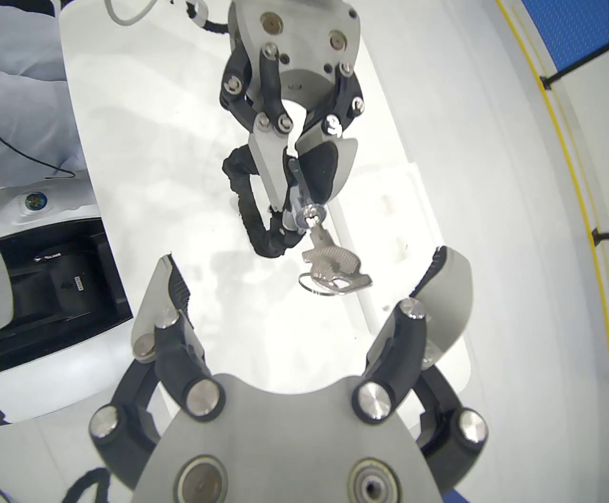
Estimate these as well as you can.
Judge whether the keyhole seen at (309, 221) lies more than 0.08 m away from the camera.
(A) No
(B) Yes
(B) Yes
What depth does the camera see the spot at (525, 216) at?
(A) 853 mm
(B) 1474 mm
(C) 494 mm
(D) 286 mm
(B) 1474 mm
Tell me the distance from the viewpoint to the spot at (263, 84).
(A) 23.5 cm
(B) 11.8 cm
(B) 11.8 cm
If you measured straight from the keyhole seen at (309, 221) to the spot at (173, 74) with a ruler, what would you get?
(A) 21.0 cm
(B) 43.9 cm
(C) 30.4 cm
(B) 43.9 cm
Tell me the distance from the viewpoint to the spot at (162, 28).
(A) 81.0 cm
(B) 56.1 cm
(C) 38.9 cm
(C) 38.9 cm
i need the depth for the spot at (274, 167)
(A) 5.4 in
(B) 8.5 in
(A) 5.4 in
